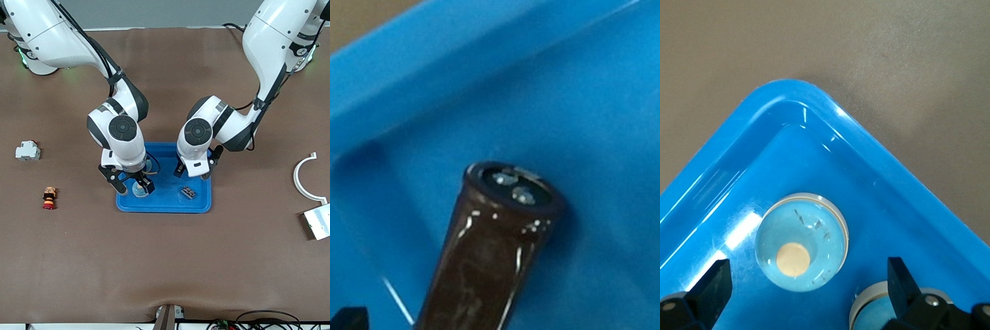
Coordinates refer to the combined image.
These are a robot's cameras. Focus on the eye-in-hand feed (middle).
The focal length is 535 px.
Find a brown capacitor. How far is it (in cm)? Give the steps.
Pixel: (483, 271)
Opposite edges: (438, 261), (520, 288)
Size in the image = √((520 - 438)² + (288 - 261)²) = 86 px
Real size ≈ 2.3 cm
Distance from the camera = focal length × real size / size in the image = 535 × 2.3 / 86 = 14.3 cm
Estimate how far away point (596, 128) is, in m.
0.157
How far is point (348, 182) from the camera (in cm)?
16.8
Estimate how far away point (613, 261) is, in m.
0.168
